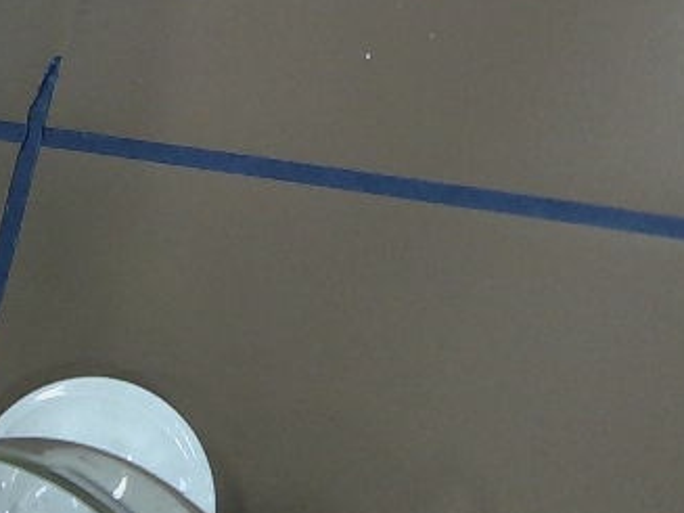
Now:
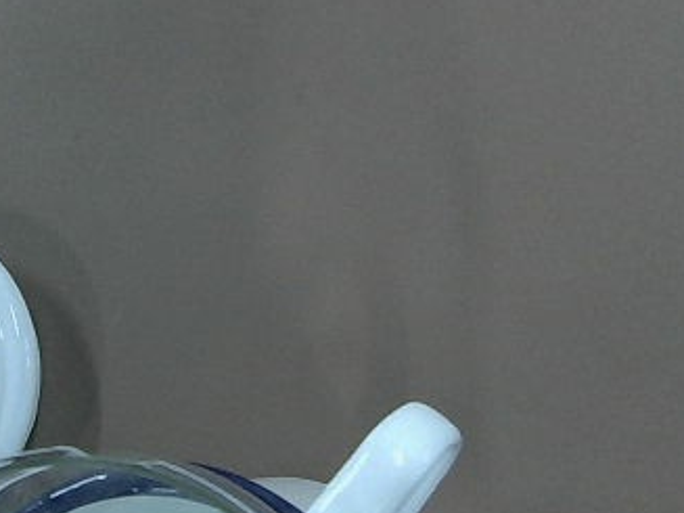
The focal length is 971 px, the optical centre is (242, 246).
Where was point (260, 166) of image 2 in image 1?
[404, 393]
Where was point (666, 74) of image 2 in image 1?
out of view
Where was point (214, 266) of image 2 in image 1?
[357, 463]
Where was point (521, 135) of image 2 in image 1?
[603, 417]
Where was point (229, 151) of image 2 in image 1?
[380, 375]
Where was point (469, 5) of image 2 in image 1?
[578, 310]
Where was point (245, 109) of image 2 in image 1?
[397, 346]
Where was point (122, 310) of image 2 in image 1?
[277, 481]
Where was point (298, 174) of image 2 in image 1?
[433, 406]
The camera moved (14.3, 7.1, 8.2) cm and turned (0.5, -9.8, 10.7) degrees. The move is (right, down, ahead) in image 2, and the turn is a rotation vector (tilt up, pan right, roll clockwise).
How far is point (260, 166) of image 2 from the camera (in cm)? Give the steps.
Match in image 1: (404, 393)
Lens distortion: small
Without the rotation = (404, 393) rotated by (-0.5, 9.8, -10.7) degrees = (608, 359)
Disparity in x = 608 - 260 = 348 px
Pixels from centre = 608 - 242 = 366 px
Depth = (focal length × move right - pixels from centre × move ahead) / disparity = (971 × 14.3 - 366 × 8.2) / 348 = (13885.3 - 3001.2) / 348 = 10884.1 / 348 = 31.3 cm
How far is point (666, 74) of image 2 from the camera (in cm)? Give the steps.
Match in image 1: out of view, so can't triangulate
Estimated depth ≈ 27.6 cm
